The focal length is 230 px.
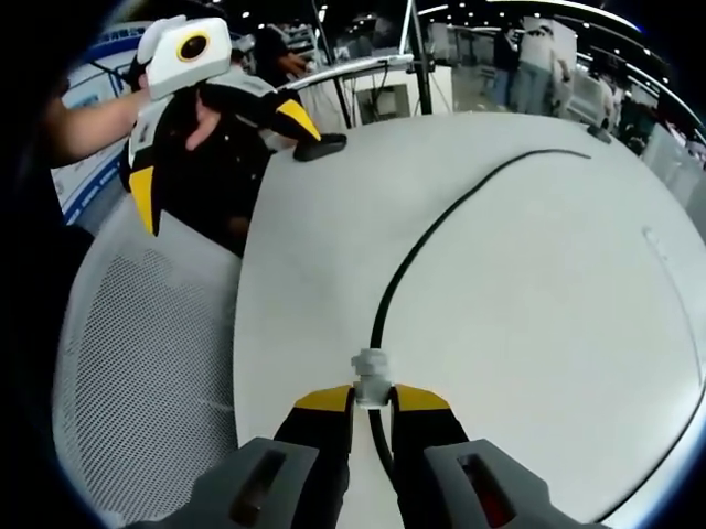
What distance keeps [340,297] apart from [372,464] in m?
0.137

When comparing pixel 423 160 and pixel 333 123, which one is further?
pixel 333 123

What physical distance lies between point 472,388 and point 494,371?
0.020 metres

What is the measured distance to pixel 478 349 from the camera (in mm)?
149

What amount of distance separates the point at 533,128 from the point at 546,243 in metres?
0.411

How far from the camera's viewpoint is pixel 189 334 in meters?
0.191

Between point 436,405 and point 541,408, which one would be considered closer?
point 436,405

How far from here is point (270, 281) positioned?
224mm

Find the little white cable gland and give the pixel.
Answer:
[372, 376]

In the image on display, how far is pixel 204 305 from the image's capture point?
0.723 ft

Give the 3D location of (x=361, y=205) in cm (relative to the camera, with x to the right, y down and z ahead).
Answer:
(-0.3, -8.0, 26.5)

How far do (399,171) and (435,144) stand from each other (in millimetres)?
105

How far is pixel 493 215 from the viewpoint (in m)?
0.220

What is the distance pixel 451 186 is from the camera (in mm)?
258

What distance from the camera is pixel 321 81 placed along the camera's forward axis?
34.4 cm

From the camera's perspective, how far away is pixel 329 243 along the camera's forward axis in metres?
0.239

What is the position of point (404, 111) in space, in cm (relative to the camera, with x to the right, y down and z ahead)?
(34.1, -136.9, 161.1)

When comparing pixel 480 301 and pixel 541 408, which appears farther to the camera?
pixel 480 301
